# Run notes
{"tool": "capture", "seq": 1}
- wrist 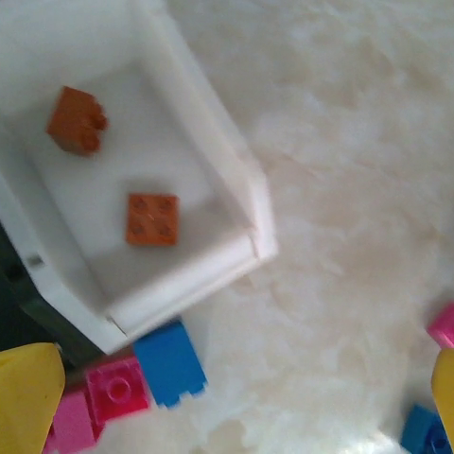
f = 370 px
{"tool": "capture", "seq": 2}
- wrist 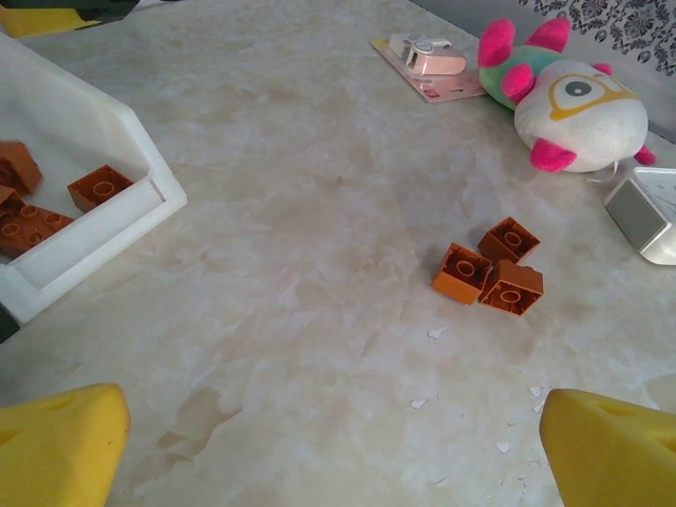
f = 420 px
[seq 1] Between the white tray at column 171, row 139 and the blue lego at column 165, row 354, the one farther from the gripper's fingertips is the white tray.
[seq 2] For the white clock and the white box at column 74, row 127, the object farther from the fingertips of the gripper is the white clock.
